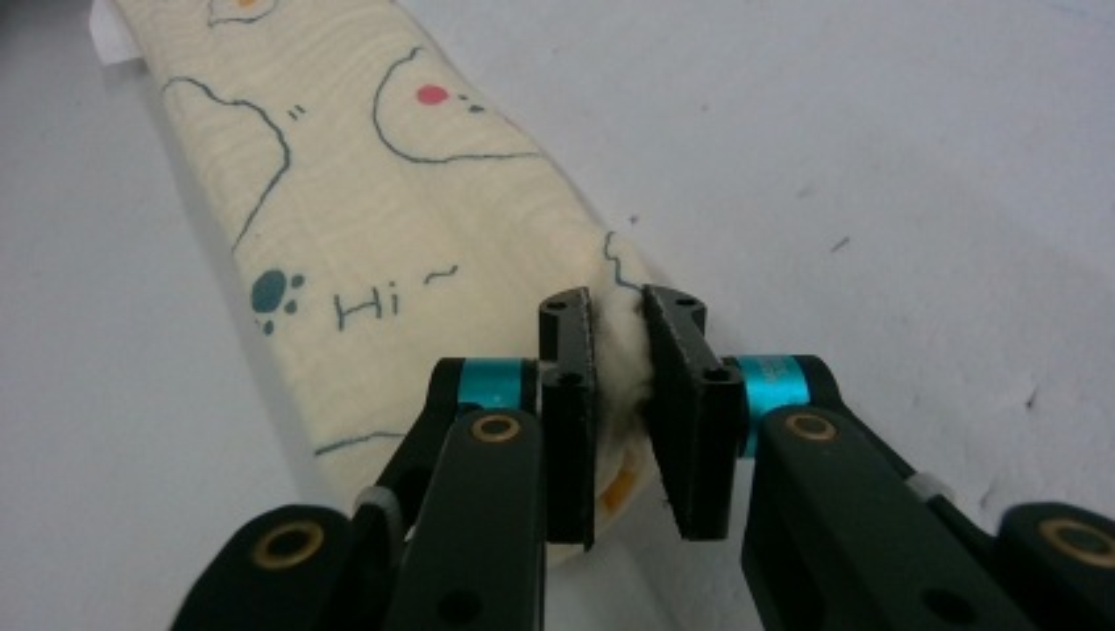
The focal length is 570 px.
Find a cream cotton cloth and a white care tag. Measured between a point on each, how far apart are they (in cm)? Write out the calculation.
Cream cotton cloth: pixel (408, 224), depth: about 12.5 cm
White care tag: pixel (114, 43), depth: about 22.8 cm
Difference in the image plane: about 17.0 cm
Depth difference = 22.8 - 12.5 = 10.3 cm
Straight-line distance = sqrt(difference in the image plane^2 + depth difference^2) = sqrt(17.0^2 + 10.3^2) = 19.9 cm
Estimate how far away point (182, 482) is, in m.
0.138
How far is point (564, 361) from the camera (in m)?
0.077
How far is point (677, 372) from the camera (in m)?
0.080
